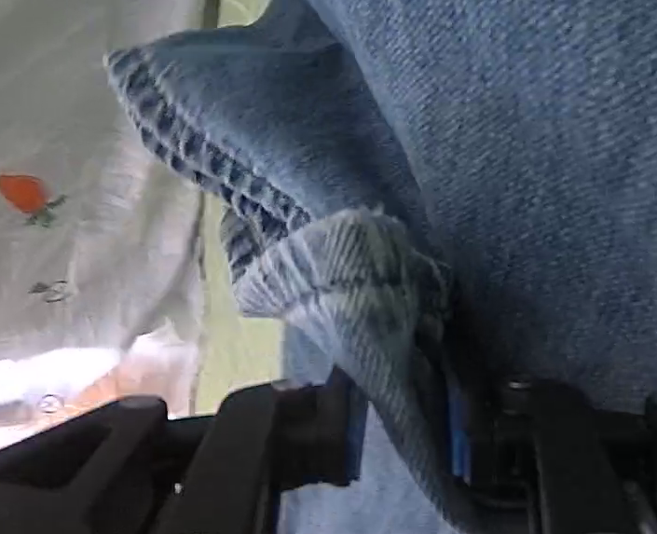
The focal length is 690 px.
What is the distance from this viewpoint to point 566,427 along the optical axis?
0.08 meters

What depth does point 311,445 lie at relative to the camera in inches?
3.70

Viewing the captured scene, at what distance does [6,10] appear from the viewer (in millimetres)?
333

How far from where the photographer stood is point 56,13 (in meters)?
0.34

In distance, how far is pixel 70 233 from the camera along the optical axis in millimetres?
446
